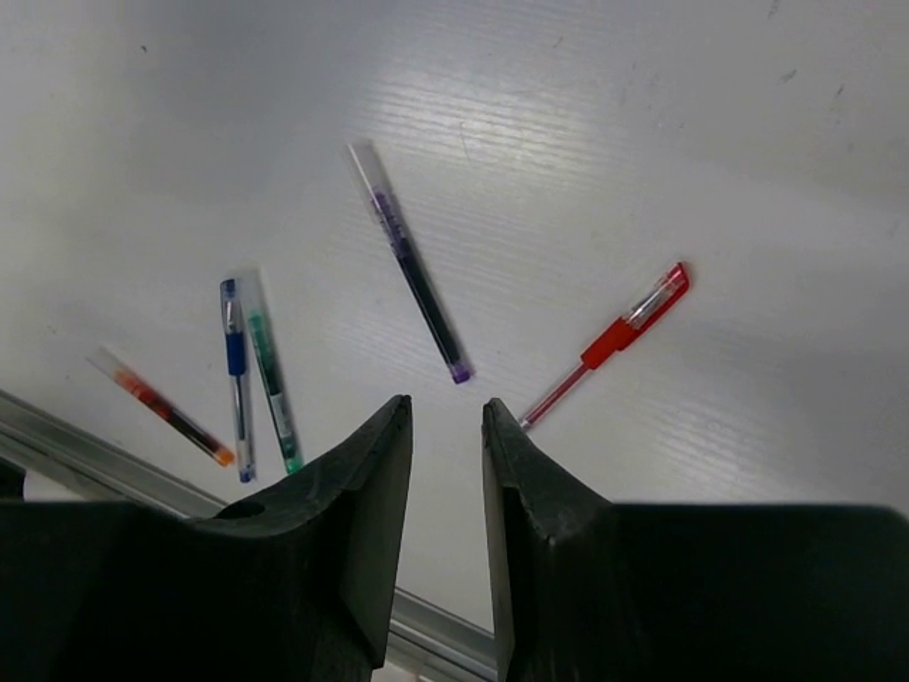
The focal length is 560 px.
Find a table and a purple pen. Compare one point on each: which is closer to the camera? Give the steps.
Table: pixel (639, 141), depth ≈ 24.7 cm
Purple pen: pixel (412, 263), depth ≈ 30.3 cm
Depths: 24.7 < 30.3
Closer: table
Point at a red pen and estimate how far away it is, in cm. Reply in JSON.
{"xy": [608, 341], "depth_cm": 27.3}
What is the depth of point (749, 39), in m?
0.222
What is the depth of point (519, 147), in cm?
26.8
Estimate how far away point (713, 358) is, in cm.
26.1
